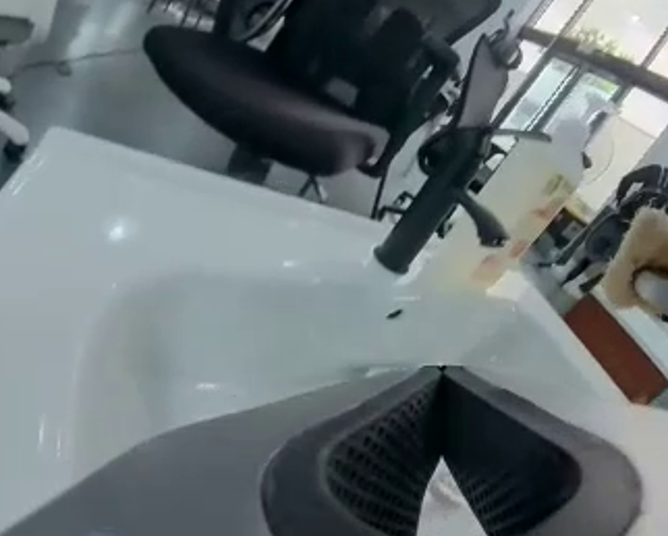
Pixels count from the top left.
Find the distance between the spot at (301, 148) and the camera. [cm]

It's about 51.5 cm away.

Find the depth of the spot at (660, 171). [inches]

It's roughly 56.6 in from the lens.

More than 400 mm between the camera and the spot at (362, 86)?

Yes

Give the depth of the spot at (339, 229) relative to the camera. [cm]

I'd estimate 35.1 cm.

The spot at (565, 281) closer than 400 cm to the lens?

Yes

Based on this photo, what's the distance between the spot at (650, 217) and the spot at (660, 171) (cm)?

Around 257.8 cm.

